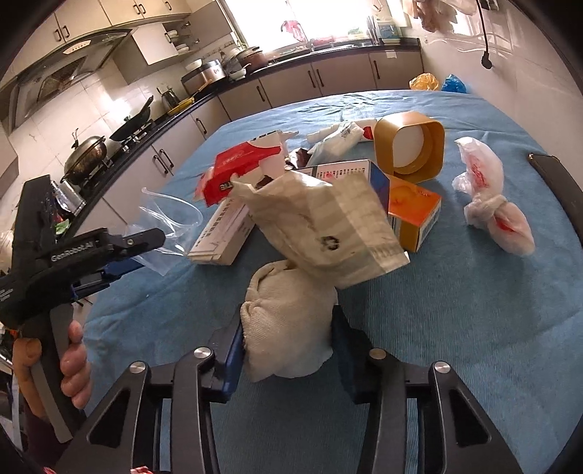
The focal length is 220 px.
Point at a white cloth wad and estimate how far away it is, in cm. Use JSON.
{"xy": [288, 325], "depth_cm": 9.6}
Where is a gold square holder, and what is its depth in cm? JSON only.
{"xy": [410, 146], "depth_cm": 17.0}
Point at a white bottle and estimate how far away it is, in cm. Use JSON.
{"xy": [339, 137], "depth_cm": 15.5}
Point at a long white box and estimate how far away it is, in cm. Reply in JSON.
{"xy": [222, 233], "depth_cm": 19.5}
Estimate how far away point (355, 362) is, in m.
0.07
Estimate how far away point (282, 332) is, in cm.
9.4
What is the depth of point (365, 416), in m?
0.09
